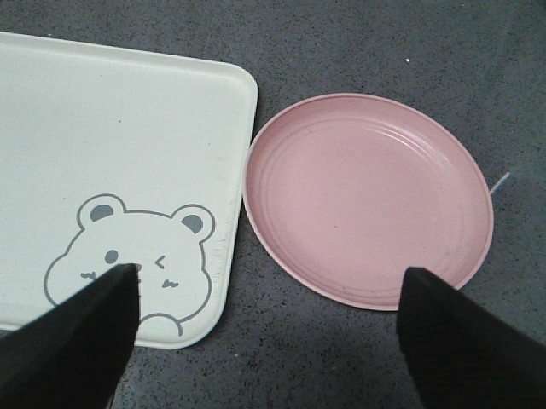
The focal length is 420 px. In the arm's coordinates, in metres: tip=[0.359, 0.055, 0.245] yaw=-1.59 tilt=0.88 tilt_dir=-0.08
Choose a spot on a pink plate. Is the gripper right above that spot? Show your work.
Pink plate: at (363, 192)
Where the gripper would land: (245, 371)
Gap right in the image ~ 0.094 m
Gap up in the image ~ 0.144 m
Image right, in the arm's axes = (cos(yaw), sin(yaw)) = (cos(-1.59), sin(-1.59)) = (-0.019, -1.000)
Image up, in the arm's axes = (-sin(yaw), cos(yaw)) = (1.000, -0.019)
Move = gap right * image right + gap up * image up = 0.094 * (-0.019, -1.000) + 0.144 * (1.000, -0.019) = (0.142, -0.097) m
New position = tip + move = (0.359, 0.055) + (0.142, -0.097) = (0.501, -0.042) m
Distance to move = sqrt(0.142**2 + (-0.097)**2) = 0.172 m
Lined up (within 0.02 m)? 0.172 >= 0.02, so no
